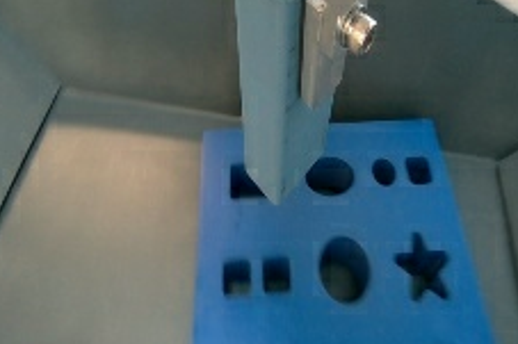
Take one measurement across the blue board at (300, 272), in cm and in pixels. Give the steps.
Actual size ≈ 22.4 cm
Edge pixels: (199, 272), (473, 272)
Size in pixels = 473 − 199 = 274 px
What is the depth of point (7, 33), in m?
0.399
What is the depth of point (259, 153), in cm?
16.8
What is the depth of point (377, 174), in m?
0.348
